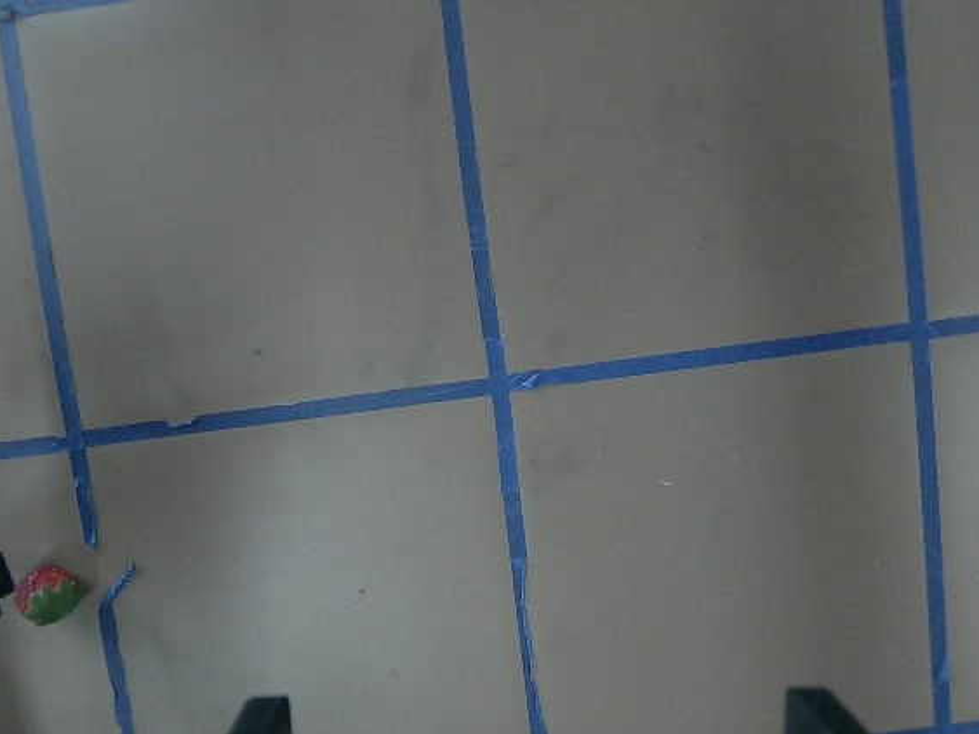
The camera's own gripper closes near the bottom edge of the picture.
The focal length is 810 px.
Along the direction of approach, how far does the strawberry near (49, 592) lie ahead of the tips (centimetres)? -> 27.0
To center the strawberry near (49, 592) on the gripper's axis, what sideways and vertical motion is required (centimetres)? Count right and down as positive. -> (-24.5, 6.4)
